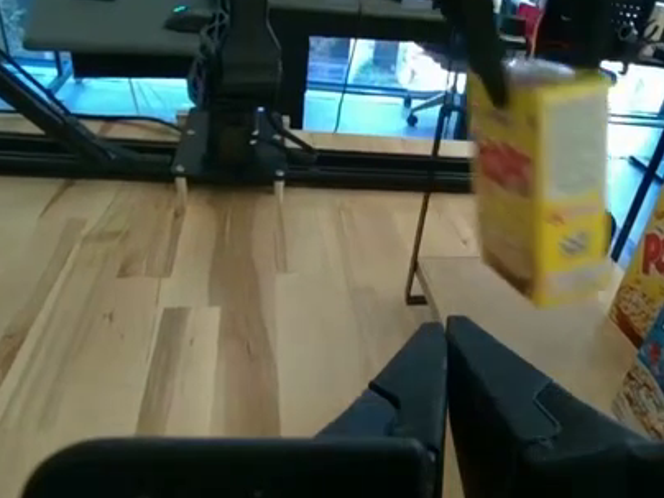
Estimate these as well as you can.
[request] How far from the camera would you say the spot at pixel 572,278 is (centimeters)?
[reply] 28.5 cm
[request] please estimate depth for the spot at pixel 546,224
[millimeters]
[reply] 270 mm
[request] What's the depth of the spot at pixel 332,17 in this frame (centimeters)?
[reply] 94.9 cm
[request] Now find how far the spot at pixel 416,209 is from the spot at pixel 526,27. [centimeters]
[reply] 197.0 cm
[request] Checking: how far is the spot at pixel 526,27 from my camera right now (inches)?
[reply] 87.0 in
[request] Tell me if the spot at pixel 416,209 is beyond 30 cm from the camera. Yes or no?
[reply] yes
